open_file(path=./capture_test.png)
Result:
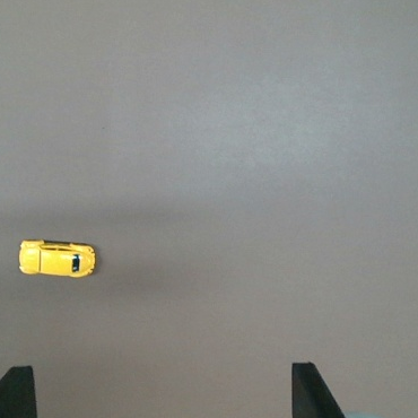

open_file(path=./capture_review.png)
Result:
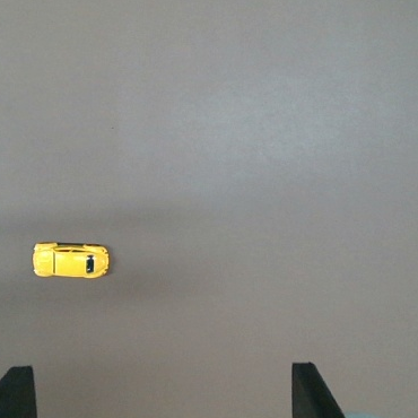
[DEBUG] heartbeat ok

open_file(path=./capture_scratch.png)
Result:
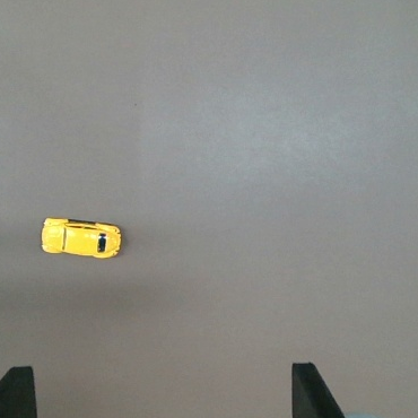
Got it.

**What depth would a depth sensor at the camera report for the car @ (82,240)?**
0.569 m

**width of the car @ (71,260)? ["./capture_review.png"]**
0.045 m

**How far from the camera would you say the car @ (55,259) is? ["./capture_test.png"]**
0.595 m

